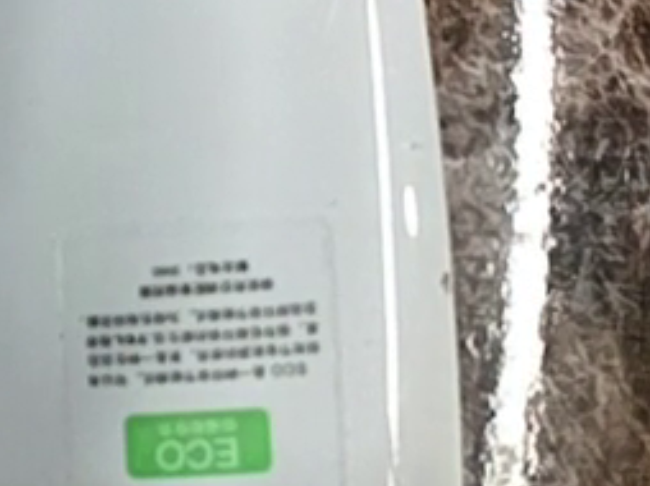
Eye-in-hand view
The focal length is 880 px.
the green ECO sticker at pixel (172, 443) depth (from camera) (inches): 3.4
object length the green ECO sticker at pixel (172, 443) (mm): 15
